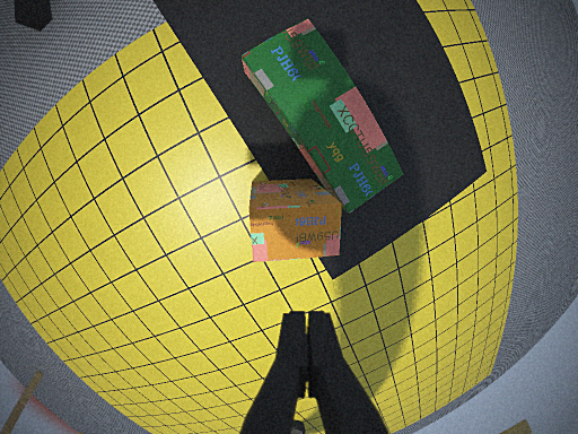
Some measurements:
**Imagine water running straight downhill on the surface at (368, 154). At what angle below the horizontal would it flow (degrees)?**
About 0 degrees.

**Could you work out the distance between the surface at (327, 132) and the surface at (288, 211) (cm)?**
About 8 centimetres.

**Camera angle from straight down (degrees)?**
About 19 degrees.

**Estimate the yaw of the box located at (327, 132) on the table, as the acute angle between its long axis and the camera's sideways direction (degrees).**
About 56 degrees.

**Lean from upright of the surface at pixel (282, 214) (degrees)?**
About 89 degrees.

